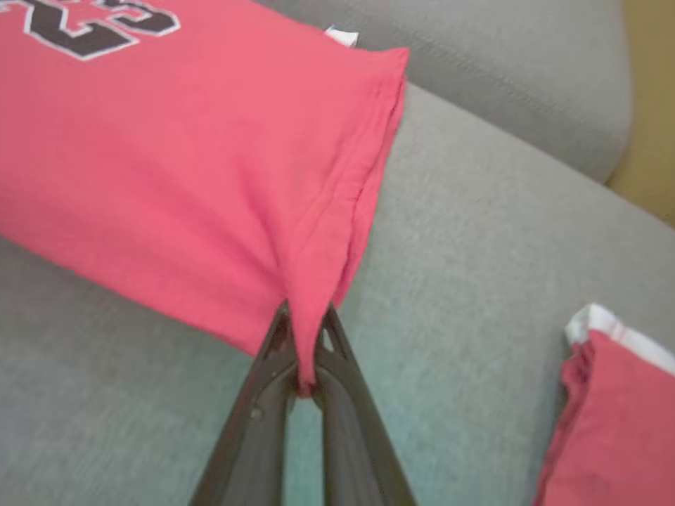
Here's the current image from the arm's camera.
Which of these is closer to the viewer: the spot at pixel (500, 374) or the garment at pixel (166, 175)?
The closer one is the garment at pixel (166, 175).
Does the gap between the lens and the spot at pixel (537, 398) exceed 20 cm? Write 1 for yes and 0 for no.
0
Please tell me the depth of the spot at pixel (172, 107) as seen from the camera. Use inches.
About 6.2 in.
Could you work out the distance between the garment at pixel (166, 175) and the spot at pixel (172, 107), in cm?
Somewhere around 4.3 cm.
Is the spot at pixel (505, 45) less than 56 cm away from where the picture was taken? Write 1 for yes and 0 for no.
1
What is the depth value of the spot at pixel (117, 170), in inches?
Looks like 5.2 in.
